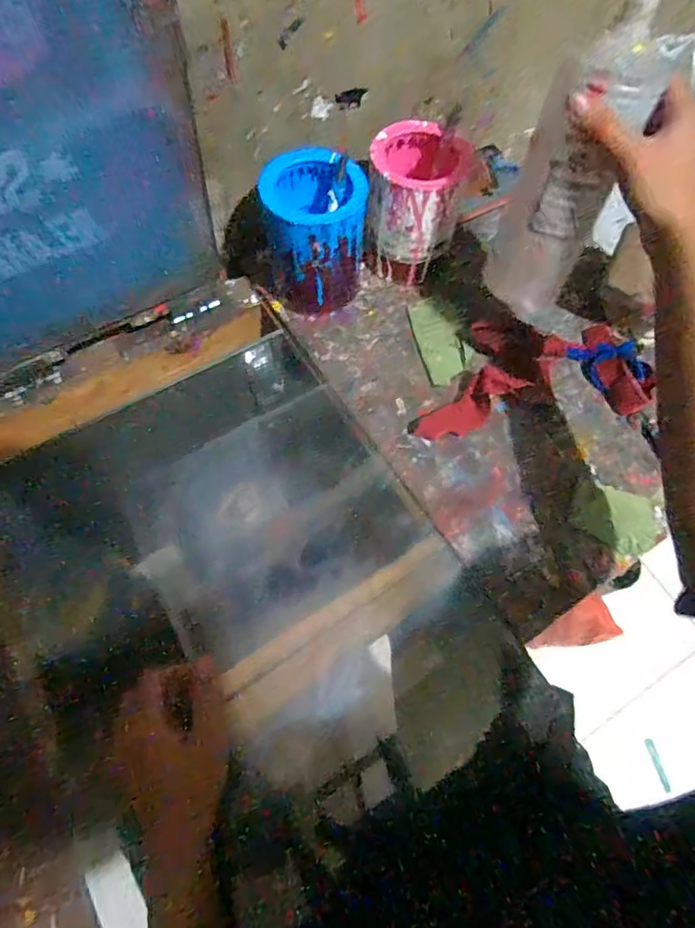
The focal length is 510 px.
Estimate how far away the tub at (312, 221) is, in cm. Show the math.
Edge pixels: (312, 147), (311, 315)
Actual span ~ 18.9 cm
Span in pixels = sqrt((312 - 311)**2 + (315 - 147)**2) = 168 px
Distance from the camera = focal length * actual span / span in pixels = 510 * 18.9 / 168 = 57.4 cm
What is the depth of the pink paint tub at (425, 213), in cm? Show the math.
Edge pixels: (431, 121), (389, 281)
Actual span ~ 19.6 cm
Span in pixels = sqrt((431 - 389)**2 + (281 - 121)**2) = 165 px
Distance from the camera = focal length * actual span / span in pixels = 510 * 19.6 / 165 = 60.6 cm
